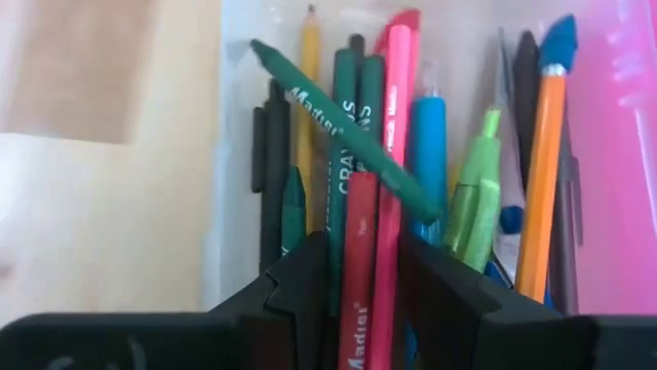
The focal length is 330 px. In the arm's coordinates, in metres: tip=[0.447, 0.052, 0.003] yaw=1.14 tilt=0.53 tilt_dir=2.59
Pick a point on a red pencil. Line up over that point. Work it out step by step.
Red pencil: at (357, 278)
Spot straight below the gripper: (361, 244)
Error right in the picture ~ -0.002 m
Error up in the picture ~ -0.010 m
Picture right, in the arm's axes = (cos(yaw), sin(yaw)) = (cos(1.14), sin(1.14)) = (0.418, 0.909)
Picture up, in the arm's axes = (-sin(yaw), cos(yaw)) = (-0.909, 0.418)
Move = error right * picture right + error up * picture up = -0.002 * (0.418, 0.909) + (-0.010) * (-0.909, 0.418) = (0.008, -0.006) m
Target = tip + move = (0.447, 0.052) + (0.008, -0.006) = (0.455, 0.046) m
Distance to move = sqrt(0.008**2 + (-0.006)**2) = 0.010 m
Lined up to begin with (within 0.02 m)? 0.010 < 0.02, so yes
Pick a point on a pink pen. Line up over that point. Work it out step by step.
Pink pen: at (388, 207)
Spot straight below the gripper: (361, 244)
Error right in the picture ~ 0.007 m
Error up in the picture ~ 0.011 m
Picture right, in the arm's axes = (cos(yaw), sin(yaw)) = (cos(1.14), sin(1.14)) = (0.418, 0.909)
Picture up, in the arm's axes = (-sin(yaw), cos(yaw)) = (-0.909, 0.418)
Move = error right * picture right + error up * picture up = 0.007 * (0.418, 0.909) + 0.011 * (-0.909, 0.418) = (-0.007, 0.011) m
Target = tip + move = (0.447, 0.052) + (-0.007, 0.011) = (0.440, 0.063) m
Distance to move = sqrt((-0.007)**2 + 0.011**2) = 0.013 m
Lined up to begin with (within 0.02 m)? 0.013 < 0.02, so yes
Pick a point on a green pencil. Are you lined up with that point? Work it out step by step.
Green pencil: at (344, 128)
Spot straight below the gripper: (361, 244)
Error right in the picture ~ -0.007 m
Error up in the picture ~ 0.034 m
Picture right, in the arm's axes = (cos(yaw), sin(yaw)) = (cos(1.14), sin(1.14)) = (0.418, 0.909)
Picture up, in the arm's axes = (-sin(yaw), cos(yaw)) = (-0.909, 0.418)
Move = error right * picture right + error up * picture up = -0.007 * (0.418, 0.909) + 0.034 * (-0.909, 0.418) = (-0.034, 0.008) m
Target = tip + move = (0.447, 0.052) + (-0.034, 0.008) = (0.413, 0.060) m
Distance to move = sqrt((-0.034)**2 + 0.008**2) = 0.035 m
Lined up (within 0.02 m)? 0.035 >= 0.02, so no
